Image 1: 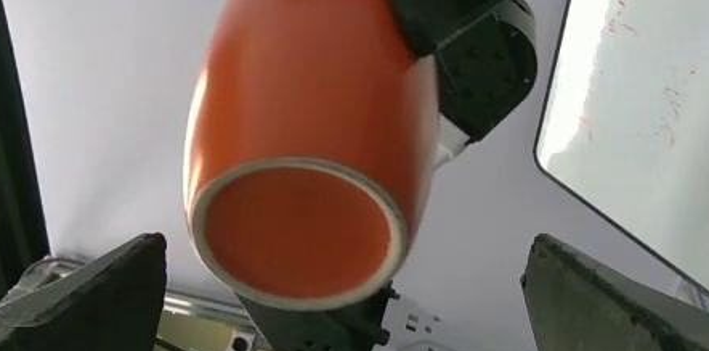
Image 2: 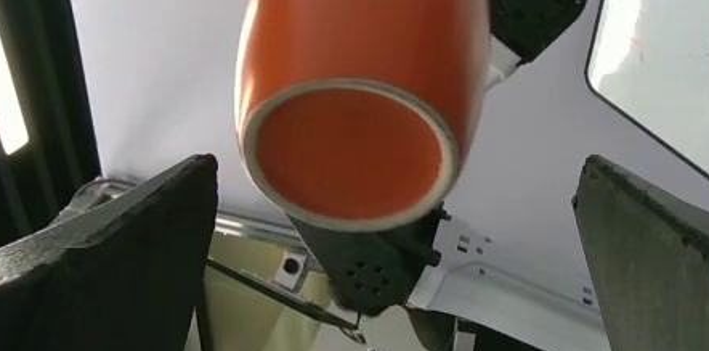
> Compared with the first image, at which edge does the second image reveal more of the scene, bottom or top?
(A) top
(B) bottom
B
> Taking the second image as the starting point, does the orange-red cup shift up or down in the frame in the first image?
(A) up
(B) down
B
